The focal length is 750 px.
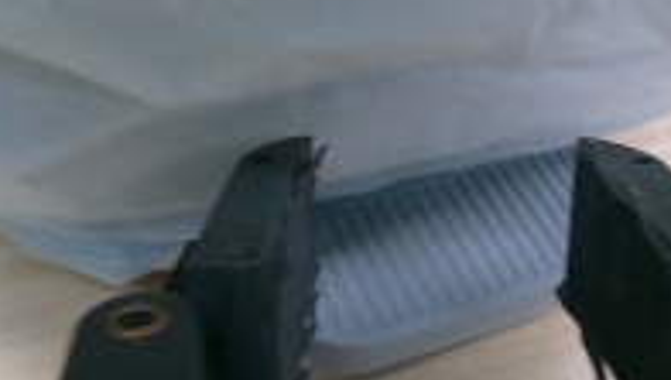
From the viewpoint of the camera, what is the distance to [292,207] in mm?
91

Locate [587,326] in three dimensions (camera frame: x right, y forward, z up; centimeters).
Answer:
(3.6, 10.3, -1.9)

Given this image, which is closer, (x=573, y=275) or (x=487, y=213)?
(x=573, y=275)

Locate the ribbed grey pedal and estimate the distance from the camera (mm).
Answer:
[453, 251], 158 mm

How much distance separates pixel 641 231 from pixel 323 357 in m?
0.076

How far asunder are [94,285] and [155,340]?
0.078m

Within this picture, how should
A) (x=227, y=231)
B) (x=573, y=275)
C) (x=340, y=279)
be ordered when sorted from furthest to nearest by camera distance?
(x=340, y=279)
(x=573, y=275)
(x=227, y=231)

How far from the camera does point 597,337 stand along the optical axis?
9.7 centimetres

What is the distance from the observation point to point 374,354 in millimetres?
144

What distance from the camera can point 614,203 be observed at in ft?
0.300

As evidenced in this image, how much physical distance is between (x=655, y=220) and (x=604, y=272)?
0.014m

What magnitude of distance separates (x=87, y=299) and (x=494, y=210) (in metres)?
0.087

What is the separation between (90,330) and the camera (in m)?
0.072

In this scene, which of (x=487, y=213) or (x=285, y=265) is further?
(x=487, y=213)

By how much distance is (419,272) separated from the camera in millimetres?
153

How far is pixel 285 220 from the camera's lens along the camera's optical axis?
0.086 m

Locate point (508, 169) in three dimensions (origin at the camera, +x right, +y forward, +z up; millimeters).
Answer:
(41, 172, 5)

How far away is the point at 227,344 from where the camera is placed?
79 mm
